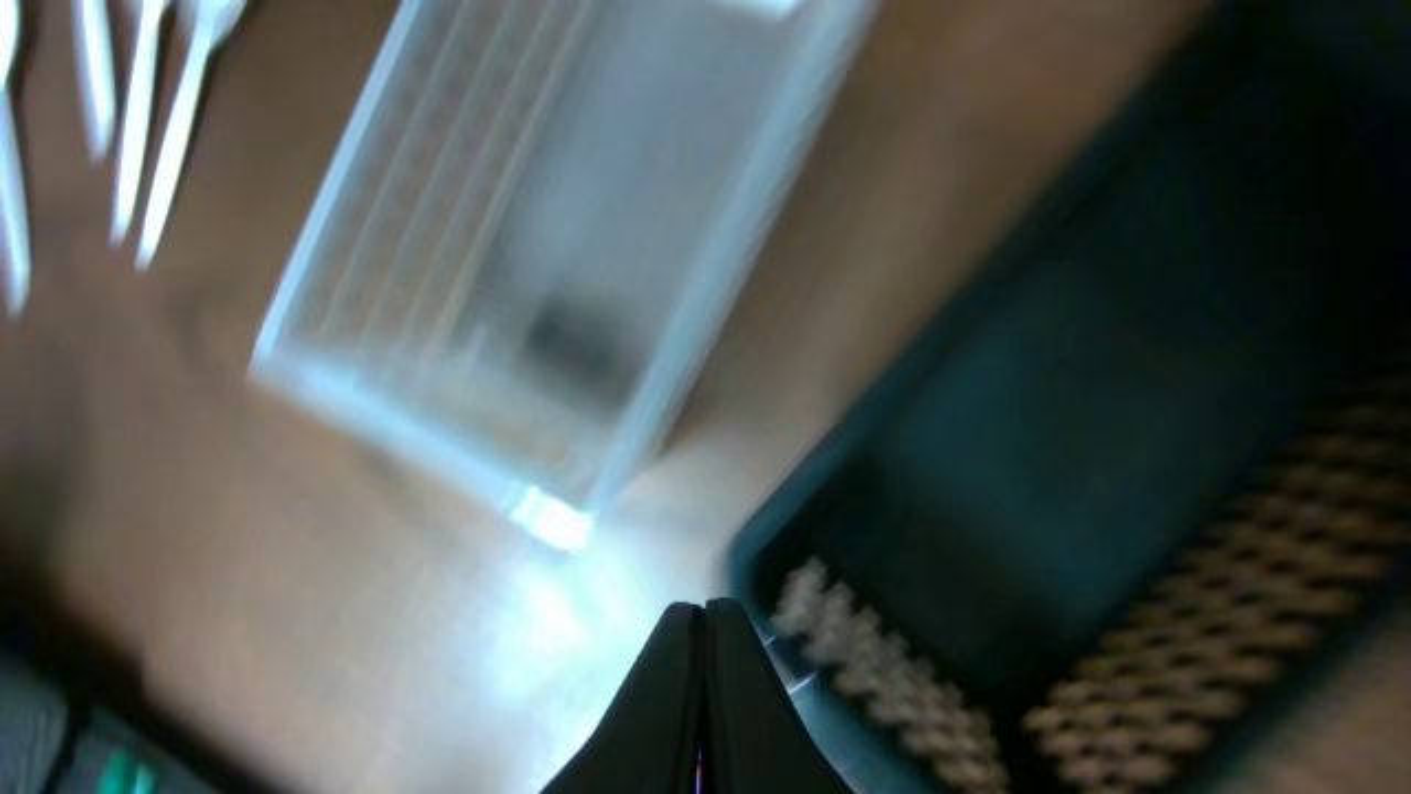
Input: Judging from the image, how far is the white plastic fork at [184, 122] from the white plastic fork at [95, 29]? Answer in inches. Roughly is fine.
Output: 3
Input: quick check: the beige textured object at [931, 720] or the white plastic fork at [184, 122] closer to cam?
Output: beige textured object
